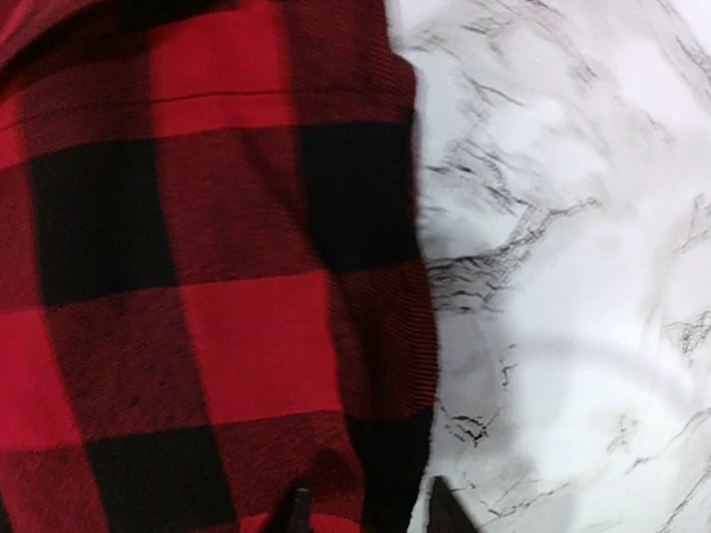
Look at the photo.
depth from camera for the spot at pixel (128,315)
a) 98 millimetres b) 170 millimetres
a
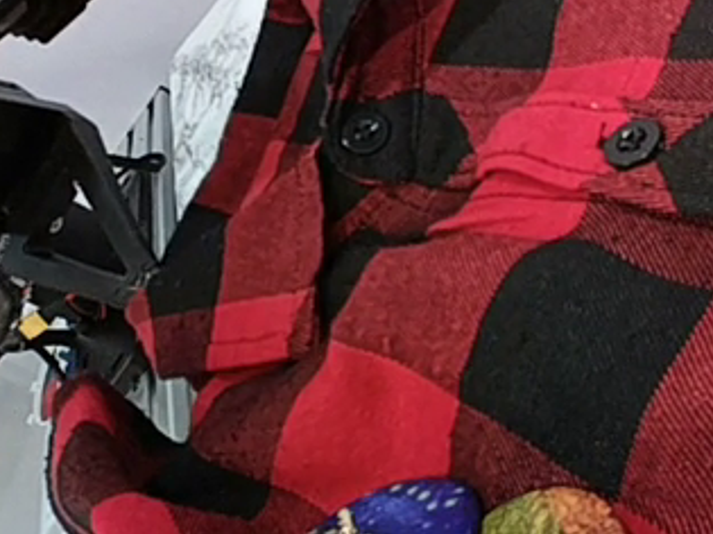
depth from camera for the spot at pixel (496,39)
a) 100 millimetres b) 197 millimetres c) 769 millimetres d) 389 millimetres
b
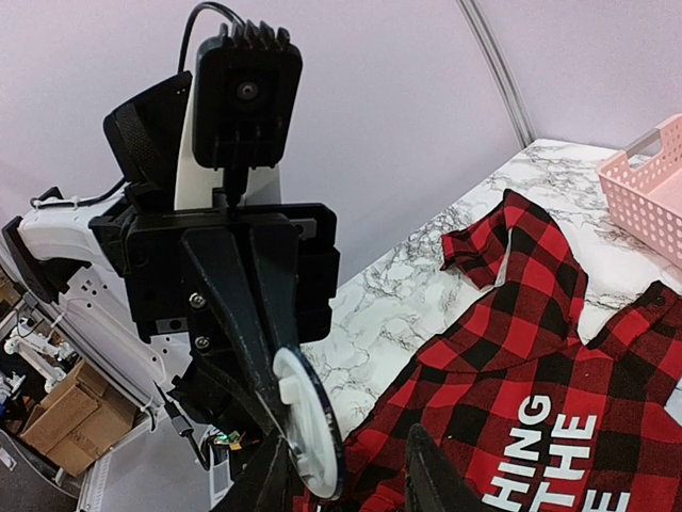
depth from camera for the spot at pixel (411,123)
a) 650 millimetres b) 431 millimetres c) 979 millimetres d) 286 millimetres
a
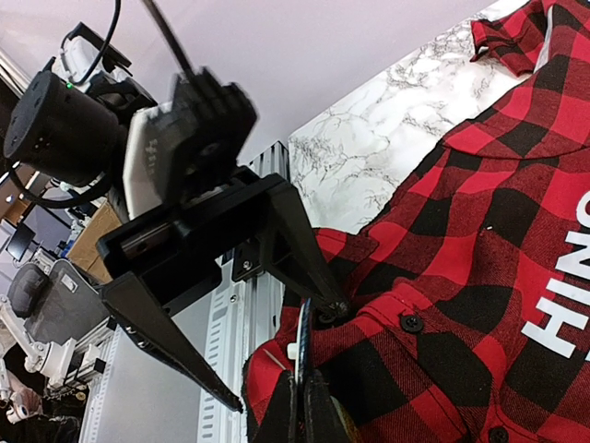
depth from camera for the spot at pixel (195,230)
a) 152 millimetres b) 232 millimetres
a
